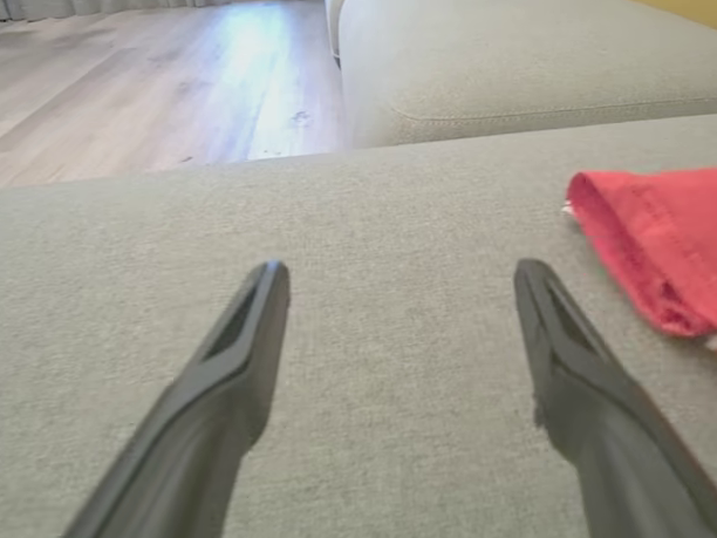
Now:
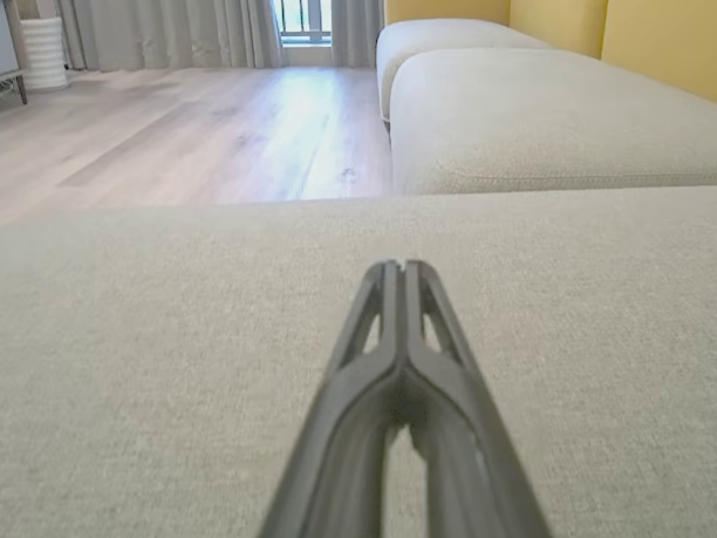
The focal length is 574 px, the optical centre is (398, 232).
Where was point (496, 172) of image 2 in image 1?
[452, 113]
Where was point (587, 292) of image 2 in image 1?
[566, 272]
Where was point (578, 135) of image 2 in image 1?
[542, 63]
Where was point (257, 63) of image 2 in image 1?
[197, 1]
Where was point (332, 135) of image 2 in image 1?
[281, 76]
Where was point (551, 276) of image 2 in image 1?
[520, 251]
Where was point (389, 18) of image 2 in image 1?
out of view
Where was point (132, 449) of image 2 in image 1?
out of view
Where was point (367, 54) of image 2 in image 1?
out of view
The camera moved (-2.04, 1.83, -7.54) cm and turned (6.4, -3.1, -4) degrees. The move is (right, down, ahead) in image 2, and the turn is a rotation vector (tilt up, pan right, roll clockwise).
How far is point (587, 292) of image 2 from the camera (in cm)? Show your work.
Match in image 1: (566, 272)
Lens distortion: small
With the camera's turn undone = (566, 272) rotated by (-6.4, 3.1, 4) degrees = (598, 352)
Shift in y = 352 − 292 = 60 px
Pixels from centre = 352 − 232 = 120 px
Depth = (focal length × move down − pixels from centre × move ahead) / shift = (574 × 1.83 − 120 × (-7.54)) / 60 = (1050.42 − (-904.8)) / 60 = 1955.22 / 60 = 32.6 cm
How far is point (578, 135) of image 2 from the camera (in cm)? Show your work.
Match in image 1: (542, 63)
Lens distortion: small
With the camera's turn undone = (542, 63) rotated by (-6.4, 3.1, 4) degrees = (581, 140)
Shift in y = 140 − 135 = 5 px, too small to triangulate
Estimated depth ≈ 74.9 cm
